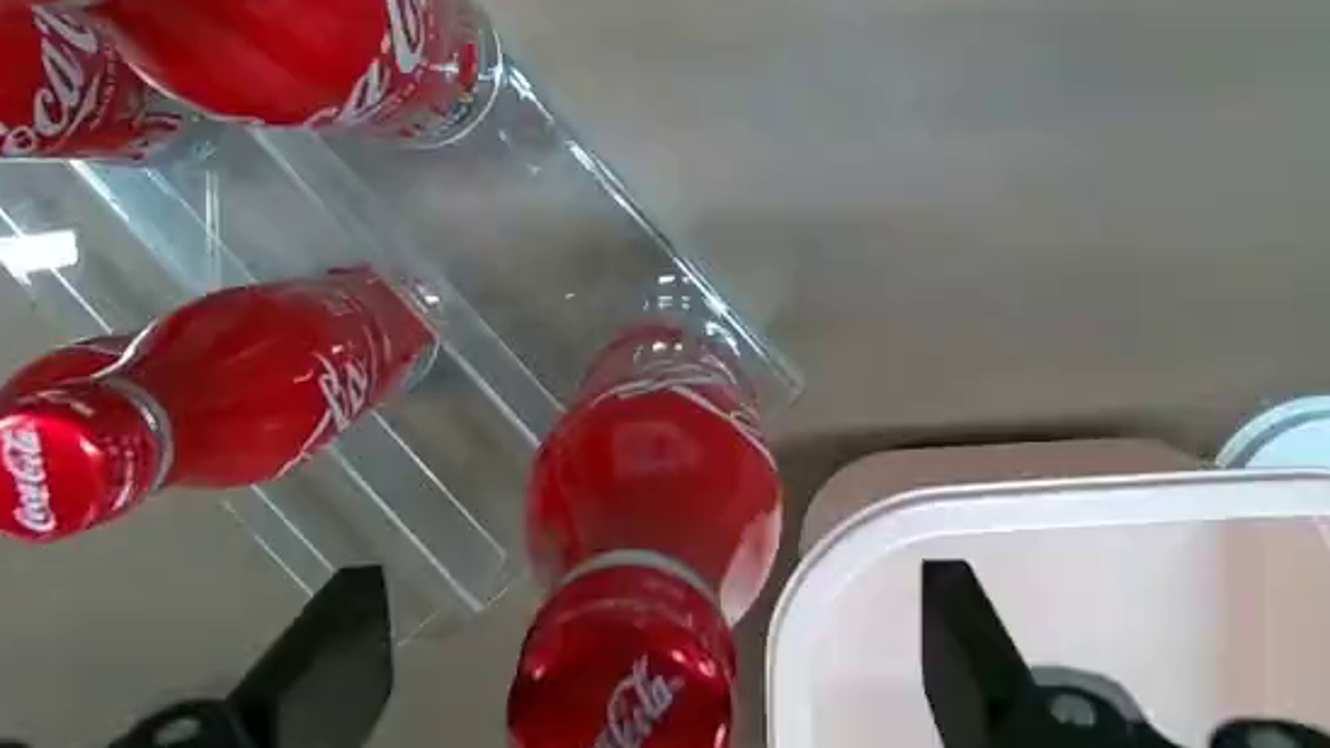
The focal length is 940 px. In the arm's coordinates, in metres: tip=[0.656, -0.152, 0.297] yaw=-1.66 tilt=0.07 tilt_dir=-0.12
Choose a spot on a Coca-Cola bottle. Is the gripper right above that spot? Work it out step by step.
Coca-Cola bottle: at (639, 576)
Spot straight below the gripper: (662, 571)
Error right in the image: about -0.001 m
Error up in the image: about 0.012 m
Image right, in the arm's axes = (cos(yaw), sin(yaw)) = (cos(-1.66), sin(-1.66)) = (-0.089, -0.996)
Image up, in the arm's axes = (-sin(yaw), cos(yaw)) = (0.996, -0.089)
Move = error right * image right + error up * image up = -0.001 * (-0.089, -0.996) + 0.012 * (0.996, -0.089) = (0.012, 0.000) m
Goal = tip + move = (0.656, -0.152) + (0.012, 0.000) = (0.668, -0.152) m
Length of the move = sqrt(0.012^2 + 0.000^2) = 0.012 m
Lined up (within 0.02 m)? 0.012 < 0.02, so yes
